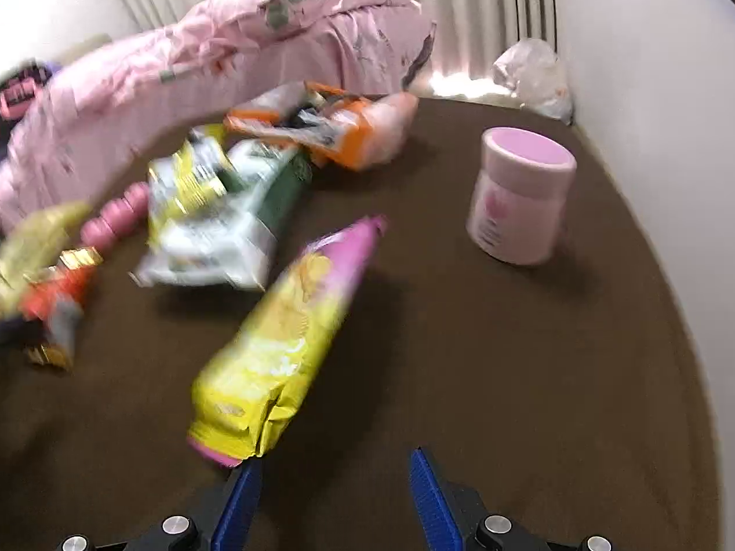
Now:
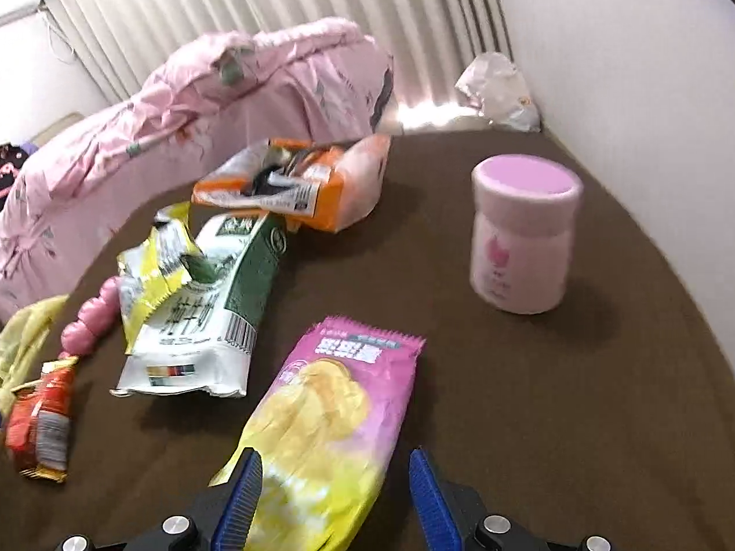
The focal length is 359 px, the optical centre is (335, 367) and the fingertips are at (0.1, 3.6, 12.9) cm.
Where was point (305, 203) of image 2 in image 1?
[332, 140]
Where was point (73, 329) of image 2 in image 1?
[94, 224]
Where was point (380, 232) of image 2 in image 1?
[394, 177]
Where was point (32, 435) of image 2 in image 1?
[44, 320]
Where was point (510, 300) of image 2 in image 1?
[500, 249]
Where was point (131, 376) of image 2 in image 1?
[153, 264]
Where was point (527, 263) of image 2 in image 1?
[519, 219]
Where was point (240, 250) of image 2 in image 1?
[266, 170]
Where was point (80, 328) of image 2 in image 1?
[101, 224]
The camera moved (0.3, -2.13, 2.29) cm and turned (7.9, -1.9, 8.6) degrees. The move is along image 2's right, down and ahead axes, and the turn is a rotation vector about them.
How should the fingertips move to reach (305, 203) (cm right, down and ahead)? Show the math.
In image 1: (332, 140)
Lens distortion: too large to triangulate
Depth: about 20.2 cm
Right of the camera: about -1.8 cm
Down from the camera: about -10.0 cm
From the fingertips = (right, down, depth) - fingertips = (-1.8, -10.0, 20.2) - (0.1, 3.6, 12.9) = (-1.9, -13.6, 7.3) cm
Between the fingers? no
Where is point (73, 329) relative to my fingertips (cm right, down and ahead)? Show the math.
In image 1: (94, 224)
Lens distortion: too large to triangulate
Depth: about 21.9 cm
Right of the camera: about -20.0 cm
Down from the camera: about -2.9 cm
From the fingertips = (right, down, depth) - fingertips = (-20.0, -2.9, 21.9) - (0.1, 3.6, 12.9) = (-20.1, -6.5, 9.0) cm
Between the fingers? no
